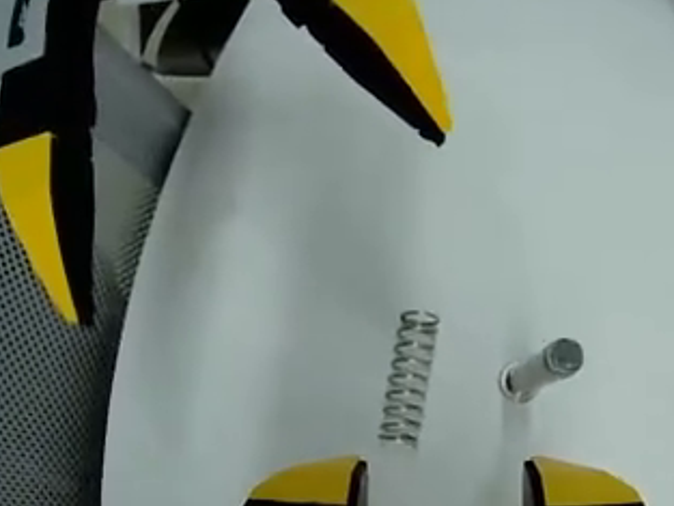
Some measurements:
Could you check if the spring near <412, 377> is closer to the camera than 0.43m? yes
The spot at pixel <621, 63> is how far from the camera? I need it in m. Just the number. 0.232
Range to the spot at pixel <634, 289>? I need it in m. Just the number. 0.174
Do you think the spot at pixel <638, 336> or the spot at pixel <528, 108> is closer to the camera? spot at pixel <638, 336>
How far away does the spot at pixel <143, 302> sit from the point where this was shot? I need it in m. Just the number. 0.207
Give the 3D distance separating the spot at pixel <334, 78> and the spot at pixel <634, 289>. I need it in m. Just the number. 0.194
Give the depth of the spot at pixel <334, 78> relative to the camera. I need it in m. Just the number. 0.248
